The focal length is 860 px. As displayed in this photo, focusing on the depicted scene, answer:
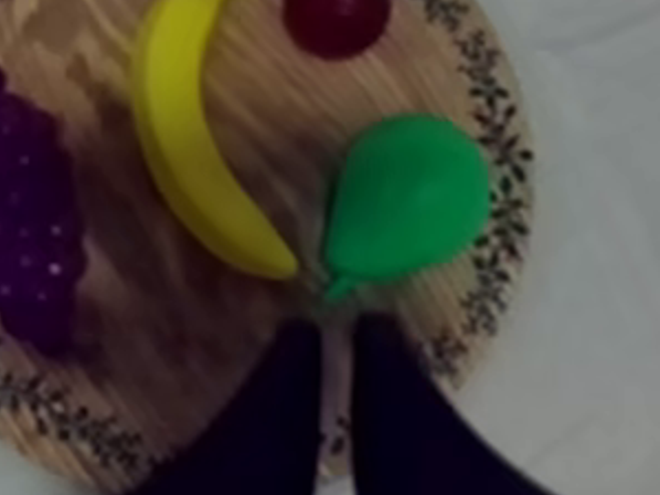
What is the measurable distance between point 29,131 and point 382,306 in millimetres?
171

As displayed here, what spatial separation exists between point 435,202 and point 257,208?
7.5 cm

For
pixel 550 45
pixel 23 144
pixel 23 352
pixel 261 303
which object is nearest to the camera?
pixel 23 144

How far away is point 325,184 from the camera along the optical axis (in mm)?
391

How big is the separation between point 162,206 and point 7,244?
0.08 m

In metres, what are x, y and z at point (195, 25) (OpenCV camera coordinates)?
(-0.059, -0.096, 0.361)

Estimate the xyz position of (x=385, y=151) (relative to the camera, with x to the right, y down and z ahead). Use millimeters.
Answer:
(22, -39, 347)

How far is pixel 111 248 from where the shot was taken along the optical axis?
14.63 inches

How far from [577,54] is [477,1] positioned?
62 mm

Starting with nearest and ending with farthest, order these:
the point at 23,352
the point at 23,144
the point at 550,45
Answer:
1. the point at 23,144
2. the point at 23,352
3. the point at 550,45

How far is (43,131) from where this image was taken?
0.34m

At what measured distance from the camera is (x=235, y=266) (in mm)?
363

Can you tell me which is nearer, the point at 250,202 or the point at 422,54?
the point at 250,202

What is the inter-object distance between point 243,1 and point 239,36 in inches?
0.72

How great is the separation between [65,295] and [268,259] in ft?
0.28

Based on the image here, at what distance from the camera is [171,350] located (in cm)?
37.0

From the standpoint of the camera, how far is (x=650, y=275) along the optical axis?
0.42 m

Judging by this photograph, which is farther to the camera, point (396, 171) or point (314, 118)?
point (314, 118)

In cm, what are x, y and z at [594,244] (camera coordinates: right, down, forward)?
(13.1, -0.1, 41.3)

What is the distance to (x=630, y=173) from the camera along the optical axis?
421 mm

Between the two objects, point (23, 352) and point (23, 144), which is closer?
point (23, 144)

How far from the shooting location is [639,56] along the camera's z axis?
0.43 metres

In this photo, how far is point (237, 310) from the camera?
1.241 ft
